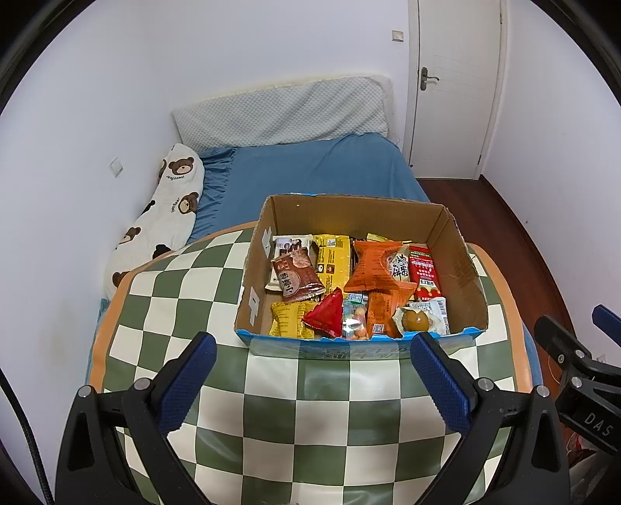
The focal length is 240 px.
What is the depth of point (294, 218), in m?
0.435
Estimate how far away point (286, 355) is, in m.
0.325
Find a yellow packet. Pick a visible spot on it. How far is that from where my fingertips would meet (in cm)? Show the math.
Where the fingertips would meet: at (311, 325), depth ≈ 13.1 cm
Yellow packet: at (333, 270), depth ≈ 38.7 cm
Ahead = object depth - fingertip depth = 38.7 - 13.1 = 25.6 cm
Right of the fingertips ≈ 3.5 cm
Down from the fingertips ≈ -2.2 cm
Distance = √(ahead² + right² + down²) = √(25.6² + 3.5² + (-2.2)²) = 25.9 cm
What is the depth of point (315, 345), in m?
0.267
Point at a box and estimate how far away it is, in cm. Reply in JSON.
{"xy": [285, 214], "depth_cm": 42.7}
